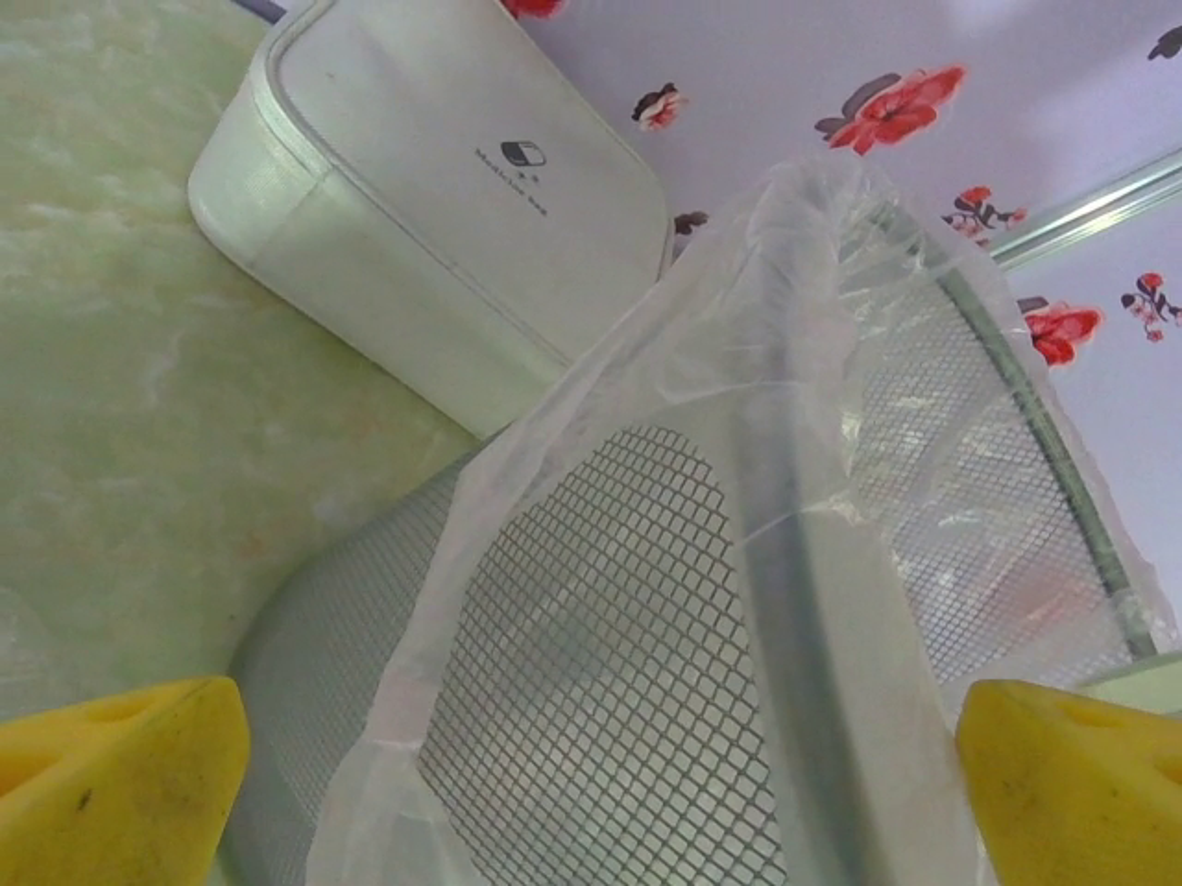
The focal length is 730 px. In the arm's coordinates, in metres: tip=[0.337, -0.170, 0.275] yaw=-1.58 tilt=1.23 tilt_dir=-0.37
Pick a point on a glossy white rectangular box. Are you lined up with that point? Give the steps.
Glossy white rectangular box: pixel (425, 203)
Where the gripper would land, going straight down: (73, 801)
Gap right in the image ≈ 0.035 m
Gap up in the image ≈ 0.260 m
Image right, in the arm's axes = (cos(yaw), sin(yaw)) = (cos(-1.58), sin(-1.58)) = (-0.009, -1.000)
Image up, in the arm's axes = (-sin(yaw), cos(yaw)) = (1.000, -0.009)
Move = gap right * image right + gap up * image up = 0.035 * (-0.009, -1.000) + 0.260 * (1.000, -0.009) = (0.260, -0.037) m
Goal = tip + move = (0.337, -0.170) + (0.260, -0.037) = (0.597, -0.207) m
Distance to move = sqrt(0.260^2 + (-0.037)^2) = 0.263 m
Lined up (within 0.02 m)? 0.263 >= 0.02, so no
